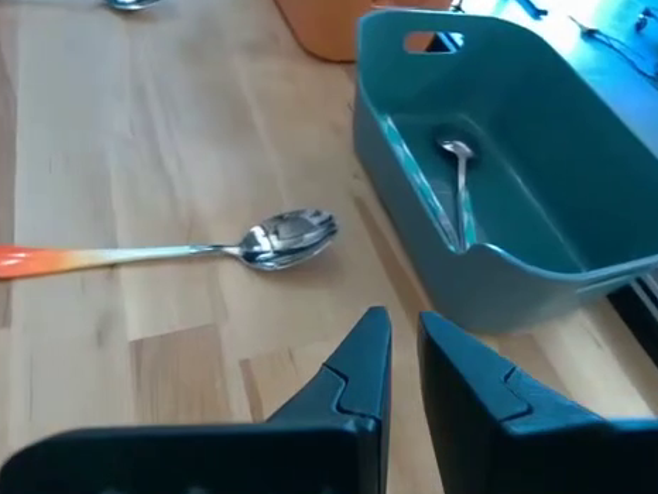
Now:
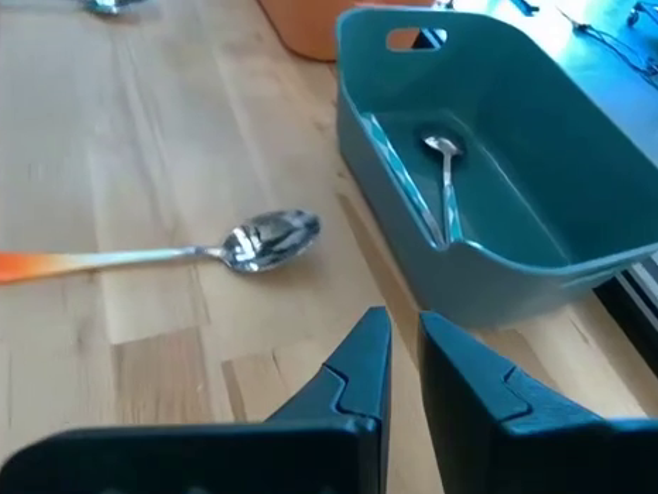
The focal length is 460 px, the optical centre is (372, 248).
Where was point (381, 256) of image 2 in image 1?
[396, 257]
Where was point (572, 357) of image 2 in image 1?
[585, 363]
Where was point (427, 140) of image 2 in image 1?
[442, 143]
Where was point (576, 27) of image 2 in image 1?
[584, 31]
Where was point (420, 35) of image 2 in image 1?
[436, 38]
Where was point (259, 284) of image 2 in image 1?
[276, 282]
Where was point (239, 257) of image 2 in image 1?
[257, 255]
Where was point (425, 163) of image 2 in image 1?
[440, 165]
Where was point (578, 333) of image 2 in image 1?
[590, 339]
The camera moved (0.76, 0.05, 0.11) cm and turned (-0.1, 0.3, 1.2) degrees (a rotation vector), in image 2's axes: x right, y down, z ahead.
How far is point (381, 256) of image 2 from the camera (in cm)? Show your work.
Same point in image 1: (396, 257)
Lens distortion: small
Without the rotation = (396, 257) rotated by (0.1, -0.3, -1.2) degrees = (394, 256)
Shift in x = 394 - 381 = 13 px
Pixels from centre = 394 - 372 = 22 px
Depth = (focal length * move right - pixels from centre * move ahead) / shift = (460 * 0.76 - 22 * 0.11) / 13 = (349.6 - 2.42) / 13 = 347.18 / 13 = 26.7 cm
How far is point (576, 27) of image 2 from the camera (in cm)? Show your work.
Same point in image 1: (584, 31)
Lens distortion: small
Without the rotation = (584, 31) rotated by (0.1, -0.3, -1.2) degrees = (577, 26)
Shift in x = 577 - 576 = 1 px, too small to triangulate
Depth ~ 281.0 cm
